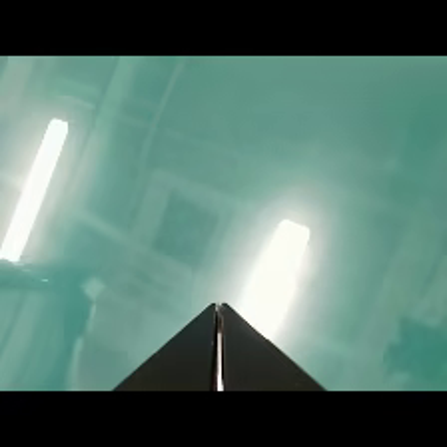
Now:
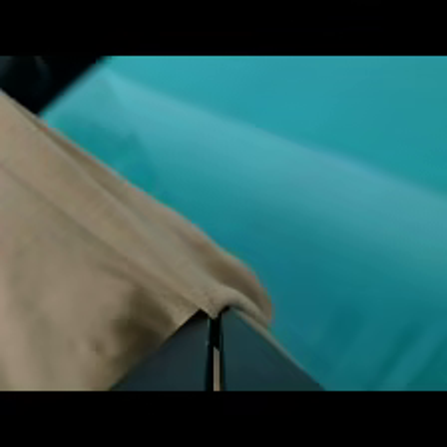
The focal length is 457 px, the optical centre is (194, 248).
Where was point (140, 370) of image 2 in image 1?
on the gripper
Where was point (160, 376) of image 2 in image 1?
on the gripper
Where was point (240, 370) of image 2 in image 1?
on the gripper
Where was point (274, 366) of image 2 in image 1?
on the gripper
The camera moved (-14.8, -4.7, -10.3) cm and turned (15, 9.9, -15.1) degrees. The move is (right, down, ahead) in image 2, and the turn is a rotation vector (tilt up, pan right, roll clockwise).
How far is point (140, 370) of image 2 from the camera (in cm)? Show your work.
In image 1: it moves with the camera, so can't triangulate
Estimated depth ≈ 11.3 cm
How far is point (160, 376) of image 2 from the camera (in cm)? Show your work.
In image 1: it moves with the camera, so can't triangulate
Estimated depth ≈ 11.1 cm
